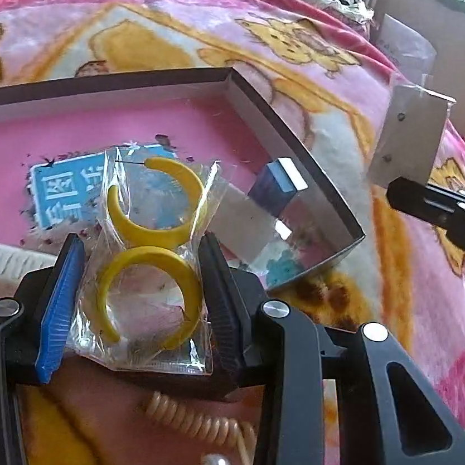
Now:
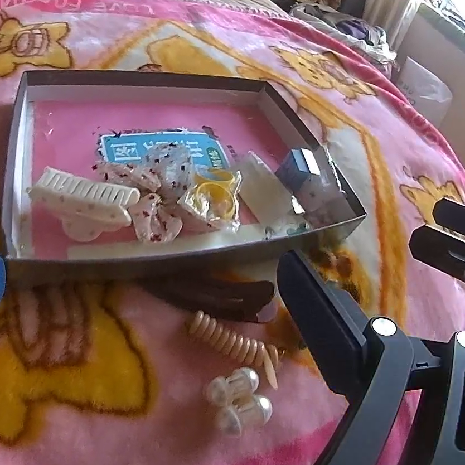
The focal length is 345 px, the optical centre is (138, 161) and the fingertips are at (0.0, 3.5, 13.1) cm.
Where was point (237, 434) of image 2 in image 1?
out of view
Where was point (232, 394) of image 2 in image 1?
out of view
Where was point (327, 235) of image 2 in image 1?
[321, 266]
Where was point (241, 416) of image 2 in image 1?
out of view
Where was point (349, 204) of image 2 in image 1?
[342, 220]
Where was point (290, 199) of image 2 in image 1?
[271, 224]
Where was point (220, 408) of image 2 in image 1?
out of view
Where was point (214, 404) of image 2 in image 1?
out of view
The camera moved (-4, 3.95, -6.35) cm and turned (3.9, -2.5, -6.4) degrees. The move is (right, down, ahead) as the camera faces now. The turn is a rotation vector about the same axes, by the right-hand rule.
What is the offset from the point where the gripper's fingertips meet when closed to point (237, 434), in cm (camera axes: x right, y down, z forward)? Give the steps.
In image 1: out of view, so can't triangulate
Depth ~ 15.0 cm
Right of the camera ~ 5.8 cm
Down from the camera ~ 16.2 cm
From the fingertips = (right, down, depth) - fingertips = (5.8, 16.2, 15.0) - (0.0, 3.5, 13.1) = (5.8, 12.7, 1.9) cm
Would the fingertips close on that exact spot? no
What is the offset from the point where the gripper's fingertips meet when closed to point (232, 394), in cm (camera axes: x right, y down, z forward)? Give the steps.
In image 1: out of view, so can't triangulate
Depth ~ 16.7 cm
Right of the camera ~ 5.6 cm
Down from the camera ~ 14.0 cm
From the fingertips = (right, down, depth) - fingertips = (5.6, 14.0, 16.7) - (0.0, 3.5, 13.1) = (5.6, 10.5, 3.6) cm
Would the fingertips close on that exact spot? no
